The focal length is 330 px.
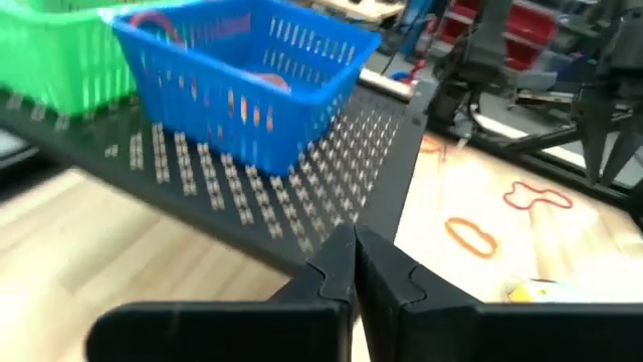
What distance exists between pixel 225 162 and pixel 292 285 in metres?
0.131

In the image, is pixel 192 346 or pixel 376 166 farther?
pixel 376 166

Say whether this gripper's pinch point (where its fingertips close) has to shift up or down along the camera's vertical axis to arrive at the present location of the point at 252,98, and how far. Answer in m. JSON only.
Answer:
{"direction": "up", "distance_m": 0.059}

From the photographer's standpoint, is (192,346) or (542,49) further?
(542,49)

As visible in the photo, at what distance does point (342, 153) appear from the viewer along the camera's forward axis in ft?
0.725

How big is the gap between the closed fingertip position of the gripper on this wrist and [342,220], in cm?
6.2

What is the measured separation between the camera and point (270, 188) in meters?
0.176

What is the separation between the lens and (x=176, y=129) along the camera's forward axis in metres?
0.188

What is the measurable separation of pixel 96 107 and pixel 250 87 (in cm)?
10.6

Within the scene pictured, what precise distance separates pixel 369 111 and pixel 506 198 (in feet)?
1.082

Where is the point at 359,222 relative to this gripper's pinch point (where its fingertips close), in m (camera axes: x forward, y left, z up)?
(0.064, -0.009, -0.001)

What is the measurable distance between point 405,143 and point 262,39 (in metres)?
0.148

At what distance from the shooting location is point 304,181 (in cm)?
18.8

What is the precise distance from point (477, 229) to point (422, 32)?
3640 millimetres

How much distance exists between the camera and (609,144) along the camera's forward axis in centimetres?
30.8

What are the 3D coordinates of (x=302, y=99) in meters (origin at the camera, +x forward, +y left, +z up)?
(0.139, 0.009, 0.036)

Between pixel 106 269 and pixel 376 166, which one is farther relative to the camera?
pixel 106 269

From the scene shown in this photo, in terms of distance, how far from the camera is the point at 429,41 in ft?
11.612

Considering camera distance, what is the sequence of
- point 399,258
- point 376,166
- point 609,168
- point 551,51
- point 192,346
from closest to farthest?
point 192,346, point 399,258, point 376,166, point 609,168, point 551,51

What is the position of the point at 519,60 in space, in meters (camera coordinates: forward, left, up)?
(3.538, -2.150, 1.353)

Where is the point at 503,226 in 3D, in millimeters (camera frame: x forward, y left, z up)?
(437, -243, -57)

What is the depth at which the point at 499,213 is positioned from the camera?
0.458 metres

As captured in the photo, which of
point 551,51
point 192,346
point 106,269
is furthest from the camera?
point 551,51

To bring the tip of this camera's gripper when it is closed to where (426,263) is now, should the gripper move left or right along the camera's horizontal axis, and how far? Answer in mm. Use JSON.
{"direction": "right", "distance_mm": 100}

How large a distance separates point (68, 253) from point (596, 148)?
47.0 centimetres

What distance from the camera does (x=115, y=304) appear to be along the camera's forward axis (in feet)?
0.789

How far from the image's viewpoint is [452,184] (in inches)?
19.09
